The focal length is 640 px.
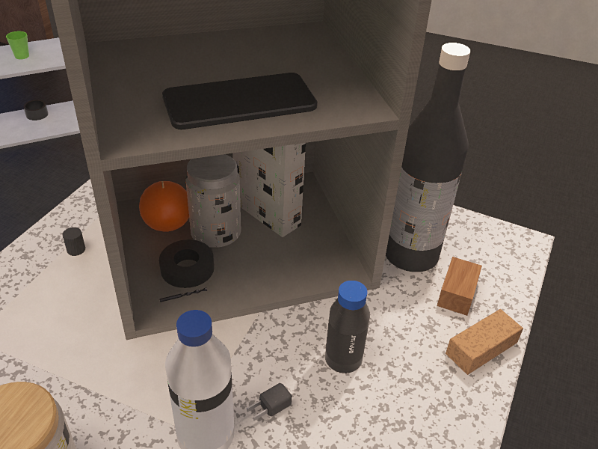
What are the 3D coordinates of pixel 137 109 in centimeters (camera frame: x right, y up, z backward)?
(-16.4, 11.7, -64.7)

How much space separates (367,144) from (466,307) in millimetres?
239

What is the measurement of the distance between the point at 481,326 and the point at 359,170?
0.236 m

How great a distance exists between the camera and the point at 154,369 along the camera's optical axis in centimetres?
71.7

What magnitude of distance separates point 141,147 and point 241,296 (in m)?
0.261

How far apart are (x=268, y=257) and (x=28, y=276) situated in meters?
0.308

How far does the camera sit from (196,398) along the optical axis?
56.7 centimetres

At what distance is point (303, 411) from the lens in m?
0.685

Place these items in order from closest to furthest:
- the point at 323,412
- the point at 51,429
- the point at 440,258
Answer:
the point at 51,429
the point at 323,412
the point at 440,258

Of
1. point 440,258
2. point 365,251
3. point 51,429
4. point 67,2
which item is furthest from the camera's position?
point 440,258

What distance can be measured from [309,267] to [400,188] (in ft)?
0.513

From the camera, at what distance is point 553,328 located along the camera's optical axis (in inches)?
79.43

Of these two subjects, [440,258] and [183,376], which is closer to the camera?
[183,376]

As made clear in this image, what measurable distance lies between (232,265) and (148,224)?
12.7cm

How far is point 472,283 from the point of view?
79.5cm

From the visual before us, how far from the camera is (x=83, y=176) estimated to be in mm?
2507

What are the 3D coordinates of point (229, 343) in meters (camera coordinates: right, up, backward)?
(-0.081, -0.140, -0.749)

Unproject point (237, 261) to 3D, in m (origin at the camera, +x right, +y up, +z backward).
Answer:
(-0.081, -0.048, -0.833)

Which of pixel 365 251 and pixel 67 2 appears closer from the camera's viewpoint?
pixel 67 2

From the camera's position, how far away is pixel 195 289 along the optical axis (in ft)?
2.604

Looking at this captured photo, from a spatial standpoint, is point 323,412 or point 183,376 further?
point 323,412

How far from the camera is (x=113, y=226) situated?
0.632 metres

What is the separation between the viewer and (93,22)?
740 mm
